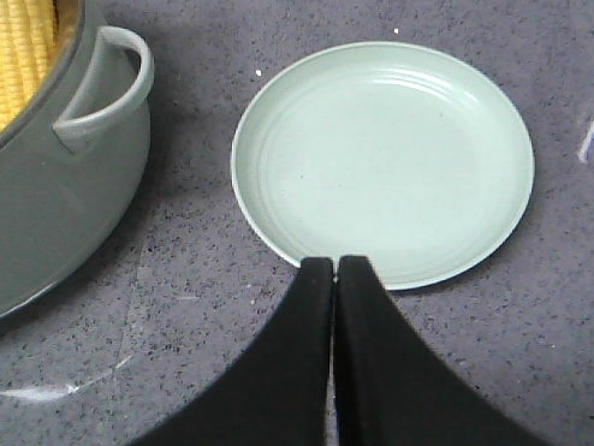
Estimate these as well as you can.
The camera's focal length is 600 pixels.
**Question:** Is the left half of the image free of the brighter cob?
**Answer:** No.

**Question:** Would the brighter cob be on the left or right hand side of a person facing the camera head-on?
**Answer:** Right.

